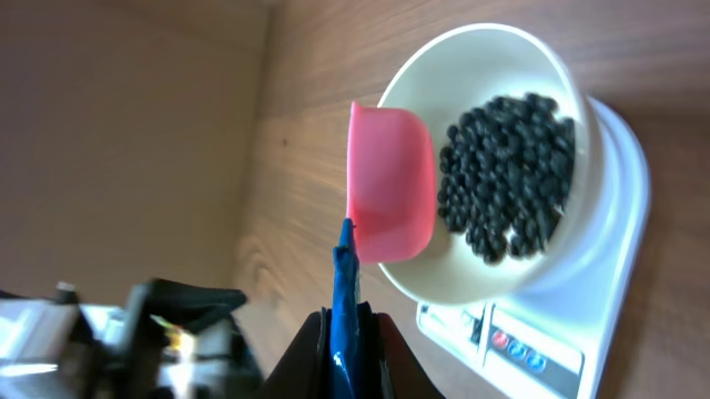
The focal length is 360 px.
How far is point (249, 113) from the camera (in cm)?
91.2
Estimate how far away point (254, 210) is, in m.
0.854
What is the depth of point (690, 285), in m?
0.193
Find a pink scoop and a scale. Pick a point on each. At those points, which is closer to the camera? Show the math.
Pink scoop: at (391, 149), depth ≈ 14.2 cm
Scale: at (530, 337), depth ≈ 24.4 cm
Depths: 14.2 < 24.4
Closer to the camera: pink scoop
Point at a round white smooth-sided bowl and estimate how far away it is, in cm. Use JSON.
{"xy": [486, 60], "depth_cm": 22.9}
